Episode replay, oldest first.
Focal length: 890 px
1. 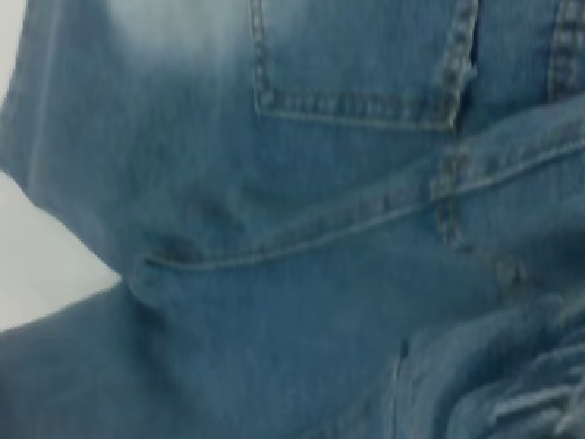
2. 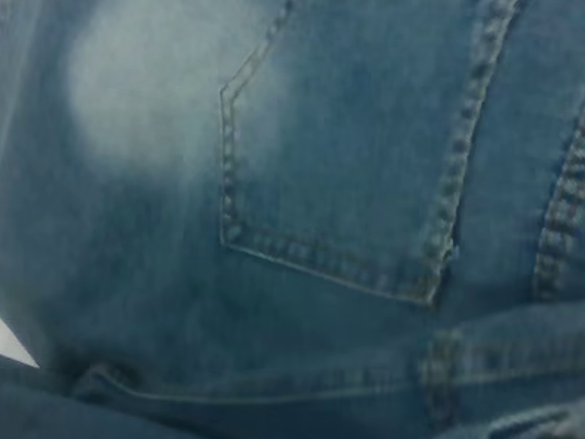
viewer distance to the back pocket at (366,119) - 327 millimeters
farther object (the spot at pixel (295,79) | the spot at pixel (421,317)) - The spot at pixel (295,79)
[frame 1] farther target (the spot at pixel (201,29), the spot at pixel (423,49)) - The spot at pixel (201,29)
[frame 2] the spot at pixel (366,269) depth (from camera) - 315 millimeters
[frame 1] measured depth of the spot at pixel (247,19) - 395 millimeters
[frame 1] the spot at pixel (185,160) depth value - 412 millimeters
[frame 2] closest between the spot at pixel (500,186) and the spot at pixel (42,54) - The spot at pixel (500,186)
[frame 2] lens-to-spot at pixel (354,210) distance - 323 millimeters
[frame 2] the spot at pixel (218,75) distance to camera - 384 millimeters
